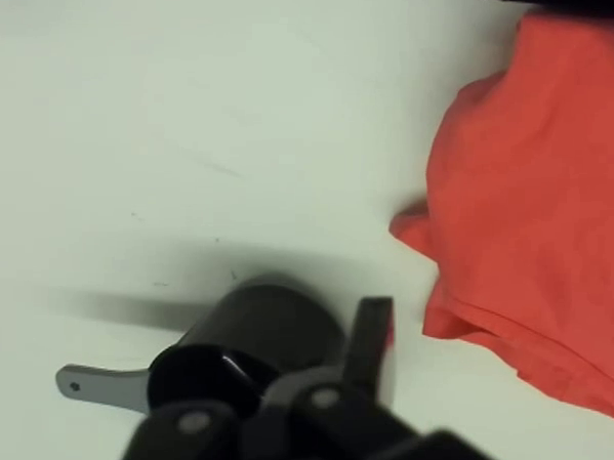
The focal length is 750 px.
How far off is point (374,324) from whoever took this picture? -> around 14.2 centimetres
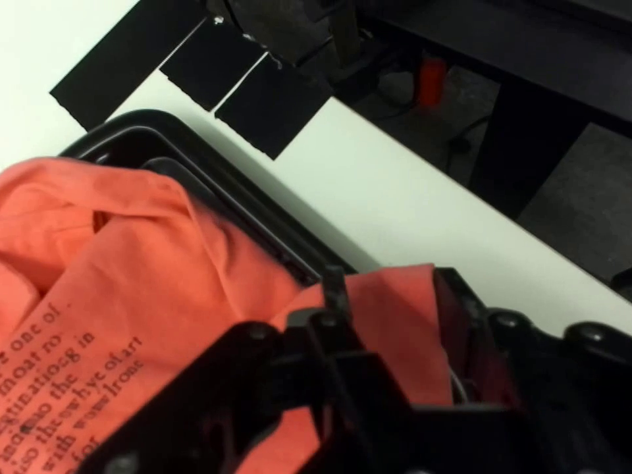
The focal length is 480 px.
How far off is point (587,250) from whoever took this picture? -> around 87.3 centimetres
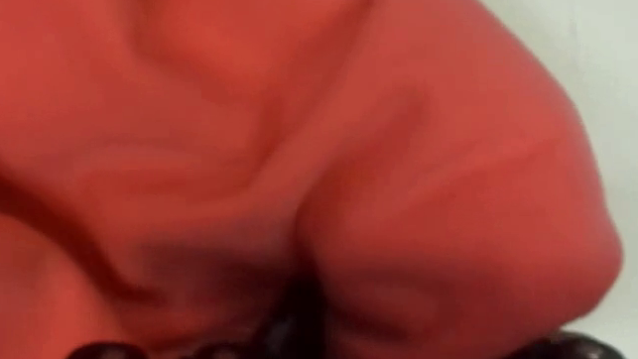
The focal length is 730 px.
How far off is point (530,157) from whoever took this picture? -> around 13.8 centimetres
